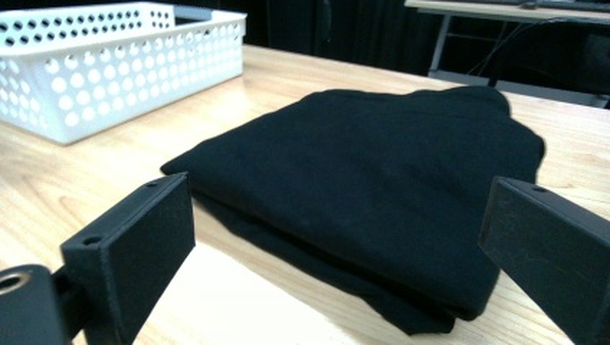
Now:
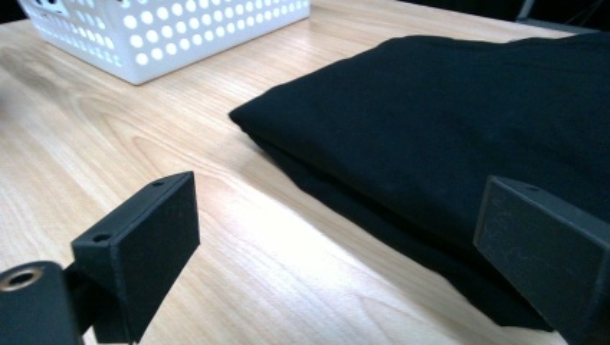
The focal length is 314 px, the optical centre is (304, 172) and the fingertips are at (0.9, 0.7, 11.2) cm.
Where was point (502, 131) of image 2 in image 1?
[399, 167]
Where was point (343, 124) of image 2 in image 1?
[266, 170]
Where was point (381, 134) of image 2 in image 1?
[299, 177]
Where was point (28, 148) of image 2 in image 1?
out of view
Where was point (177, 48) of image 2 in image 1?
[110, 108]
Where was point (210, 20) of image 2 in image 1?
[144, 81]
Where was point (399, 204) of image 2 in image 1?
[315, 237]
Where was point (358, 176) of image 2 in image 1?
[279, 215]
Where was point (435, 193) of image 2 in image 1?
[343, 224]
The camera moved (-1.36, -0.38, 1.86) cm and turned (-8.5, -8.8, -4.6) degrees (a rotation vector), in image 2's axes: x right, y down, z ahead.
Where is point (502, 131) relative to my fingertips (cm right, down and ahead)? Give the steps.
In image 1: (399, 167)
Lens distortion: small
Corrected for the turn = (399, 167) rotated by (8.5, 8.8, 4.6) degrees = (458, 128)
Parallax in x = 458 − 502 = -44 px
Pixels from centre = 458 − 304 = 154 px
Depth = (focal length × move right − pixels from centre × move ahead) / parallax = (314 × (-1.36) − 154 × 1.86) / (-44) = (-427.04 − 286.44) / (-44) = -713.48 / (-44) = 16.2 cm
Right of the camera = (x − centre x) × depth / focal length = (502 − 304) × 16.2 / 314 = 10.2 cm
Down from the camera = (y − centre y) × depth / focal length = (131 − 172) × 16.2 / 314 = -2.1 cm
Offset = (right, down, depth) − fingertips = (10.2, -2.1, 16.2) − (0.9, 0.7, 11.2) = (9.3, -2.8, 5.0) cm
Between the fingers? no
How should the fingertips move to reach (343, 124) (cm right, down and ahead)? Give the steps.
In image 1: (266, 170)
Lens distortion: small
Corrected for the turn = (266, 170) rotated by (8.5, 8.8, 4.6) degrees = (316, 122)
Parallax in x = 316 − 343 = -27 px
Pixels from centre = 316 − 304 = 12 px
Depth = (focal length × move right − pixels from centre × move ahead) / parallax = (314 × (-1.36) − 12 × 1.86) / (-27) = (-427.04 − 22.32) / (-27) = -449.36 / (-27) = 16.6 cm
Right of the camera = (x − centre x) × depth / focal length = (343 − 304) × 16.6 / 314 = 2.1 cm
Down from the camera = (y − centre y) × depth / focal length = (124 − 172) × 16.6 / 314 = -2.5 cm
Offset = (right, down, depth) − fingertips = (2.1, -2.5, 16.6) − (0.9, 0.7, 11.2) = (1.2, -3.2, 5.4) cm
Between the fingers? no
